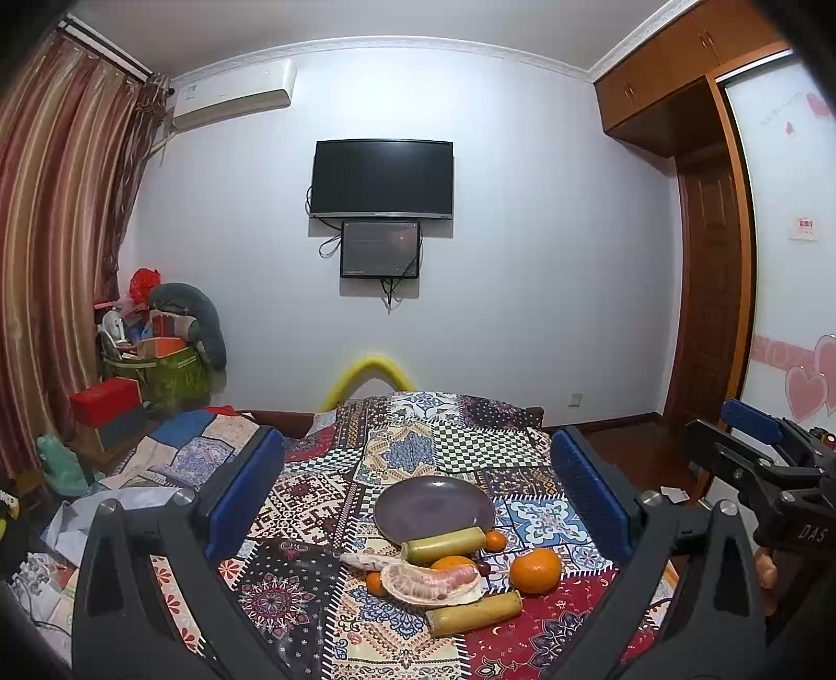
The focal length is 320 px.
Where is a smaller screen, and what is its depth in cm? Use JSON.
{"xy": [381, 249], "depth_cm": 154.0}
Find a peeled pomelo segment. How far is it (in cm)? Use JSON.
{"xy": [433, 580], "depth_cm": 28.4}
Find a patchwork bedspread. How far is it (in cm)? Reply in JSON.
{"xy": [418, 444], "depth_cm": 69.4}
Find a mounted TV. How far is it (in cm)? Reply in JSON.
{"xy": [381, 178], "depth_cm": 148.0}
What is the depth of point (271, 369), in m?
1.662
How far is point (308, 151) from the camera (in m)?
1.479
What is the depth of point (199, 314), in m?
1.431
